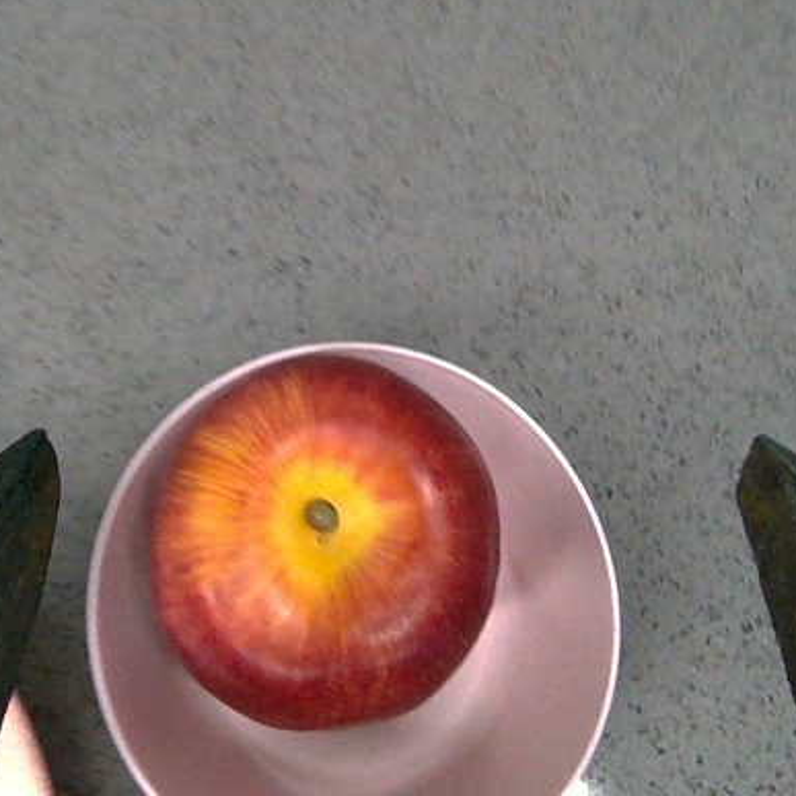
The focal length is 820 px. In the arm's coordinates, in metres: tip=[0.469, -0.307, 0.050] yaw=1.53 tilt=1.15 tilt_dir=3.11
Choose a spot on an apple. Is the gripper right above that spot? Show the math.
Apple: at (328, 537)
Spot straight below the gripper: (363, 616)
Offset right in the picture: about -0.007 m
Offset up in the picture: about 0.014 m
Picture right, in the arm's axes = (cos(yaw), sin(yaw)) = (cos(1.53), sin(1.53)) = (0.041, 0.999)
Picture up, in the arm's axes = (-sin(yaw), cos(yaw)) = (-0.999, 0.041)
Move = offset right * picture right + offset up * picture up = -0.007 * (0.041, 0.999) + 0.014 * (-0.999, 0.041) = (-0.014, -0.006) m
Target = tip + move = (0.469, -0.307) + (-0.014, -0.006) = (0.455, -0.313) m
Length of the move = sqrt((-0.014)^2 + (-0.006)^2) = 0.015 m
Lined up (within 0.02 m)? 0.015 < 0.02, so yes
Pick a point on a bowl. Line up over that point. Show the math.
Bowl: at (562, 624)
Spot straight below the gripper: (363, 616)
Offset right in the picture: about 0.050 m
Offset up in the picture: about 0.009 m
Picture right, in the arm's axes = (cos(yaw), sin(yaw)) = (cos(1.53), sin(1.53)) = (0.041, 0.999)
Picture up, in the arm's axes = (-sin(yaw), cos(yaw)) = (-0.999, 0.041)
Move = offset right * picture right + offset up * picture up = 0.050 * (0.041, 0.999) + 0.009 * (-0.999, 0.041) = (-0.007, 0.050) m
Target = tip + move = (0.469, -0.307) + (-0.007, 0.050) = (0.462, -0.257) m
Length of the move = sqrt((-0.007)^2 + 0.050^2) = 0.050 m
Lined up to begin with (within 0.02 m)? 0.050 >= 0.02, so no
